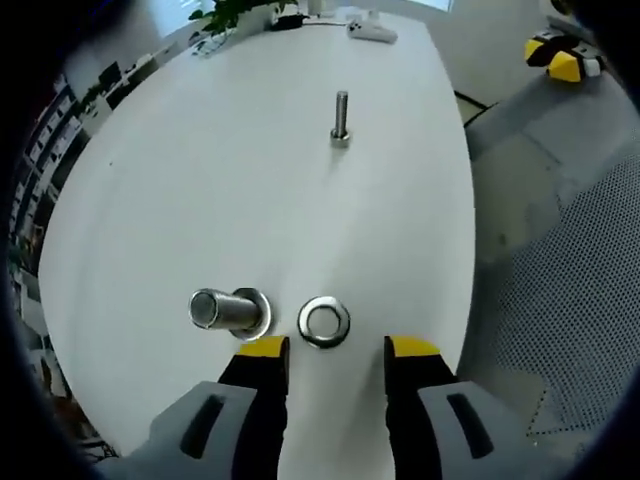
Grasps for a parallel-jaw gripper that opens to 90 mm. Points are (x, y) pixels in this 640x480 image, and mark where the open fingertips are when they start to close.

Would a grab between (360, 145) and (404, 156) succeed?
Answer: No

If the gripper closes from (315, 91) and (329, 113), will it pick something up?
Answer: No

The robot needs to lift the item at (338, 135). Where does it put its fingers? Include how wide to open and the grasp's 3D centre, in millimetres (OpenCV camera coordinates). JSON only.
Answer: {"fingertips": [[319, 117], [362, 123]], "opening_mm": 41, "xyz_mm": [8, -114, 173]}

